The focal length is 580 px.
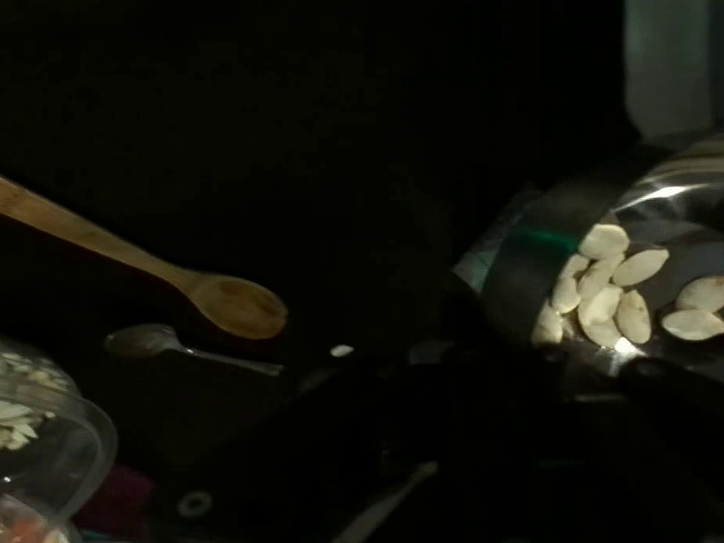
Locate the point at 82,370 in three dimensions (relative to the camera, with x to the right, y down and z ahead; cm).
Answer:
(-21.0, 7.4, 43.5)

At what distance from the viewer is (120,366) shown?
0.449m

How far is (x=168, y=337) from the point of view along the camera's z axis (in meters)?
0.449

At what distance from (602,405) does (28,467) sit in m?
0.440

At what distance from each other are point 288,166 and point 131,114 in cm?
10.9

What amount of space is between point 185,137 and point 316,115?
0.089 metres

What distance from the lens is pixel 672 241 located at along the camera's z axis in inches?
7.51

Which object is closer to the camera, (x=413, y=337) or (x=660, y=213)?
(x=660, y=213)

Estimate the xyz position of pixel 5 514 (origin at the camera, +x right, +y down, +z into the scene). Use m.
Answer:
(-0.257, 0.175, 0.419)

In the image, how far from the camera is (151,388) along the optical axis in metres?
0.475

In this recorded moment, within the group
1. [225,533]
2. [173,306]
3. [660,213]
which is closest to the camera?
[225,533]

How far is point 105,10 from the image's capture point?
1.008 feet

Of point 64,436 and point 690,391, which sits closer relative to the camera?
point 690,391

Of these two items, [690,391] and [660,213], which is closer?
[690,391]

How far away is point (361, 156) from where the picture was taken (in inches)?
16.97

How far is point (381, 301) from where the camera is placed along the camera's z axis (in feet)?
1.750

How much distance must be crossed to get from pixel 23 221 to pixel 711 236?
1.180 feet

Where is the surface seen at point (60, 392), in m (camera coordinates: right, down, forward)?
(-0.183, 0.073, 0.352)

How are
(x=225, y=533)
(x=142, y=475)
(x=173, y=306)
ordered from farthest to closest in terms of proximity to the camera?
1. (x=142, y=475)
2. (x=173, y=306)
3. (x=225, y=533)

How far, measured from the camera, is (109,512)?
1.677 ft

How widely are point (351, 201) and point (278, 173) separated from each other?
6.7cm

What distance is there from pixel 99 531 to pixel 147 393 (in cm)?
14.6

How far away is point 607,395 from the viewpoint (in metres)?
0.106
